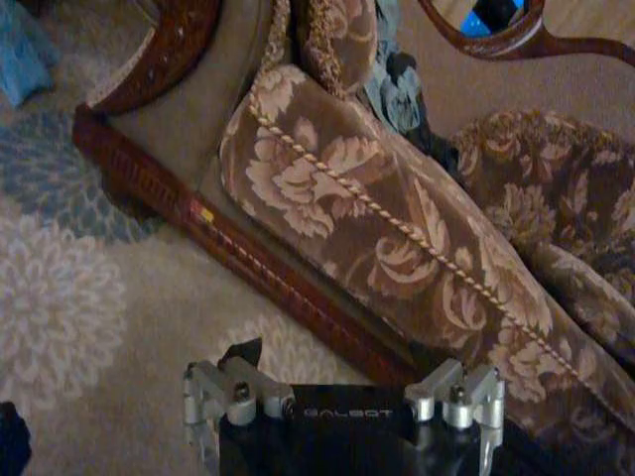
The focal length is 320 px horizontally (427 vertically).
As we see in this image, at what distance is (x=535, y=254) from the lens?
3.694 feet

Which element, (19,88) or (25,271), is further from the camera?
(19,88)

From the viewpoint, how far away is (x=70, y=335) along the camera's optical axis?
1.929 ft

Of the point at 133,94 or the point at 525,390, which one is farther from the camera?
the point at 525,390

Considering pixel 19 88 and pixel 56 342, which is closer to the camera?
pixel 56 342

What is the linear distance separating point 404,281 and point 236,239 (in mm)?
394

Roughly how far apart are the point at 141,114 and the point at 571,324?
1084mm

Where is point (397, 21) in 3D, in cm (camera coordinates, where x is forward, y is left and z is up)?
(119.2, -27.9, 61.3)

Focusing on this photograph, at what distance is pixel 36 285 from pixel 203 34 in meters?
0.471

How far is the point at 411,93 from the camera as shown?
3.697 ft

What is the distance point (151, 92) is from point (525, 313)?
0.874 m

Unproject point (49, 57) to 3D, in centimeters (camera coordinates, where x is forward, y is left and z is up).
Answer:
(86.8, 74.2, 37.5)

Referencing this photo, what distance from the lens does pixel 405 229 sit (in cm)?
64.2

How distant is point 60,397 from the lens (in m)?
0.531

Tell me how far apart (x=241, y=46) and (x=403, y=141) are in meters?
0.568

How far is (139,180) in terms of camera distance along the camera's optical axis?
0.726m

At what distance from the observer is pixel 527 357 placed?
2.377 feet

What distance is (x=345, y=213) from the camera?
63.0cm

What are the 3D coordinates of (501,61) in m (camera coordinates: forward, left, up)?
(1.356, -0.760, 0.570)

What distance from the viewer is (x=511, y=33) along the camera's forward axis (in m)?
1.339

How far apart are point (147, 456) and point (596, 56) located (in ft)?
6.114

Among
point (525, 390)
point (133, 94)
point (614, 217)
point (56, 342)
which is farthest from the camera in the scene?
point (614, 217)

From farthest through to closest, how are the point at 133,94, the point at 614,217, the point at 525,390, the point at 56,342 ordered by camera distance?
the point at 614,217, the point at 525,390, the point at 133,94, the point at 56,342
